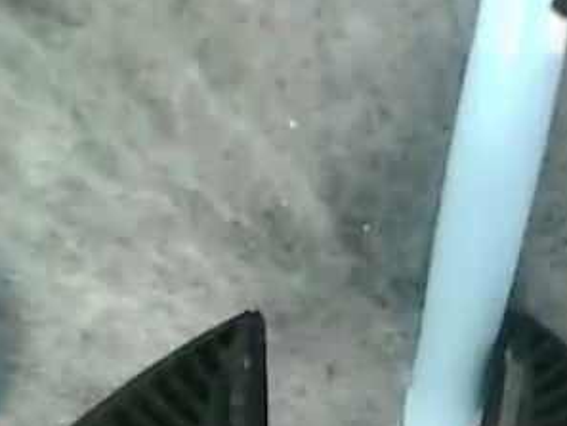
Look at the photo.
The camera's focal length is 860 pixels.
| the spot at pixel (378, 85) distance from viewpoint (mm) | 108 |
| viewer distance to the spot at pixel (419, 98) (mm) | 108 |
| distance from camera to the spot at pixel (350, 329) (mm) | 123 |
| distance from camera to the spot at pixel (386, 125) (mm) | 110 |
| the spot at pixel (247, 130) depth (from camera) (mm) | 113 |
